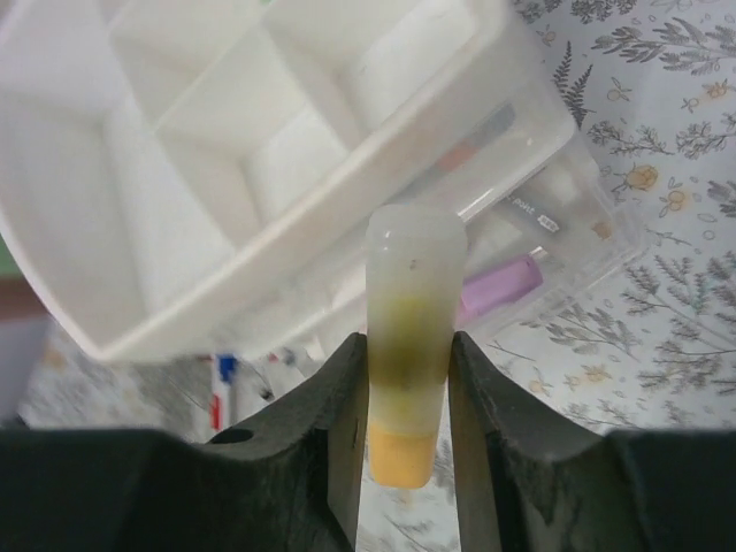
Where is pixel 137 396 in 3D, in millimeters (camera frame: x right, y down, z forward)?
(-268, 141, 603)

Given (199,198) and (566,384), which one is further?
(566,384)

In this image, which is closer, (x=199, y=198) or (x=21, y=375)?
(x=199, y=198)

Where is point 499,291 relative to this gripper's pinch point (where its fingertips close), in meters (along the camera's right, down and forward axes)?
(0.060, -0.011, 0.121)

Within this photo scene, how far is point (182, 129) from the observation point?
20.7 centimetres

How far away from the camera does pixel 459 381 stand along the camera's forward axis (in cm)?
11.2

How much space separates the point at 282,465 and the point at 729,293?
12.99 inches

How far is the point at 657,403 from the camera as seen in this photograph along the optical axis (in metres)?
0.300

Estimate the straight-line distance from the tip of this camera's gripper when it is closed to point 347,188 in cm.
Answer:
6.5

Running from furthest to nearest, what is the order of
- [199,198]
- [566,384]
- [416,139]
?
[566,384] → [199,198] → [416,139]

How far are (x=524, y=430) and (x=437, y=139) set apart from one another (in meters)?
0.127

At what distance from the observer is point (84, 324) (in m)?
0.238

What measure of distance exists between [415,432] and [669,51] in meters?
0.326

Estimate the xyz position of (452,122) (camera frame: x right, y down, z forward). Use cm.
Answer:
(3.0, -5.4, 17.3)

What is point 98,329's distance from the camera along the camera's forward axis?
0.792 feet

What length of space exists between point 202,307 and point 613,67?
0.321 meters

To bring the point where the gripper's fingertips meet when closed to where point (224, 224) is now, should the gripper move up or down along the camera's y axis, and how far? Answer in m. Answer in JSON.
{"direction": "up", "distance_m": 0.041}

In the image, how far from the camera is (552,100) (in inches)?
8.12

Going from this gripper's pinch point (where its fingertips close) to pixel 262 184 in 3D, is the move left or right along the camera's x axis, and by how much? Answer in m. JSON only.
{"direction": "left", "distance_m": 0.059}

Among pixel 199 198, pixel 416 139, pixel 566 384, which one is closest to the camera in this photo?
pixel 416 139

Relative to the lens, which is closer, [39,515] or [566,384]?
[39,515]

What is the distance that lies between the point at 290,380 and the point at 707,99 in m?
0.401

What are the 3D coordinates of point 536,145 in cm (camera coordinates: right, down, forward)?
(7.8, -6.1, 22.5)

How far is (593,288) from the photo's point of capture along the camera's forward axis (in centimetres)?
33.1

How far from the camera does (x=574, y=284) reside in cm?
33.9

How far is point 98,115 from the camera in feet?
0.990

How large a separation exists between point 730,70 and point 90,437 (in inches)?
15.52
